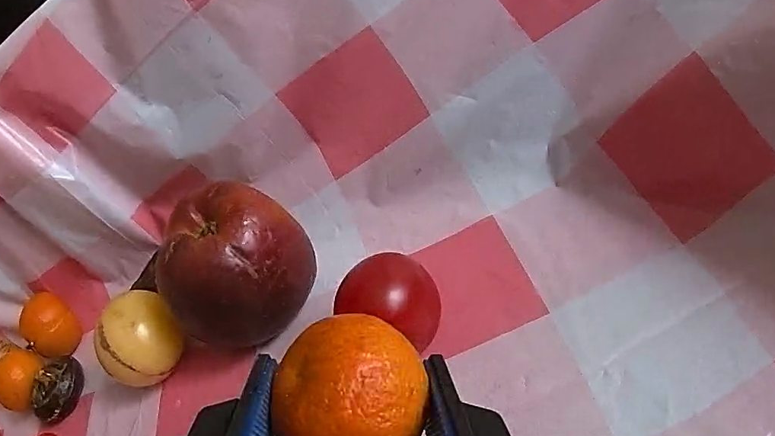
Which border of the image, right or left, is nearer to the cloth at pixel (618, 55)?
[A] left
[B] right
[B] right
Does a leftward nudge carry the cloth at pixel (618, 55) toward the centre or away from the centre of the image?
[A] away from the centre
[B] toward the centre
[B] toward the centre
